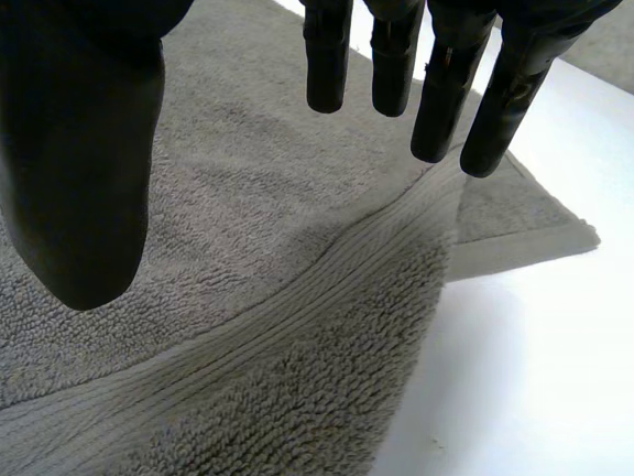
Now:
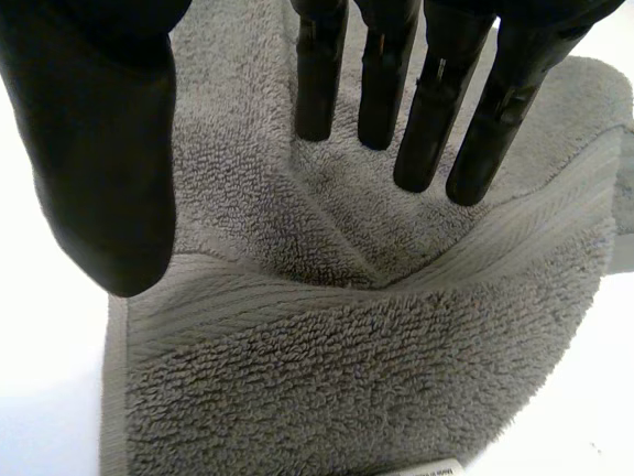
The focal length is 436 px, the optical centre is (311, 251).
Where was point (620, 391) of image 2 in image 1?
[466, 387]
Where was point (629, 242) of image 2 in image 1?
[486, 247]
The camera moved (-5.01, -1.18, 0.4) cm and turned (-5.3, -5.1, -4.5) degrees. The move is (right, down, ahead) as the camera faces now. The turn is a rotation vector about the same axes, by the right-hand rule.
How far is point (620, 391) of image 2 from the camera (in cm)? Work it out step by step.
Same point in image 1: (466, 387)
Lens distortion: small
Without the rotation = (466, 387) rotated by (5.3, 5.1, 4.5) degrees = (497, 361)
Parallax in x = 497 - 620 = -123 px
Pixels from centre = 497 - 311 = 186 px
Depth = (focal length × move right - pixels from centre × move ahead) / parallax = (436 × (-5.01) - 186 × 0.4) / (-123) = (-2184.36 - 74.4) / (-123) = -2258.76 / (-123) = 18.4 cm
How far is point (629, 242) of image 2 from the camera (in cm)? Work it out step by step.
Same point in image 1: (486, 247)
Lens distortion: small
Without the rotation = (486, 247) rotated by (5.3, 5.1, 4.5) degrees = (535, 222)
Parallax in x = 535 - 629 = -94 px
Pixels from centre = 535 - 311 = 224 px
Depth = (focal length × move right - pixels from centre × move ahead) / parallax = (436 × (-5.01) - 224 × 0.4) / (-94) = (-2184.36 - 89.6) / (-94) = -2273.96 / (-94) = 24.2 cm
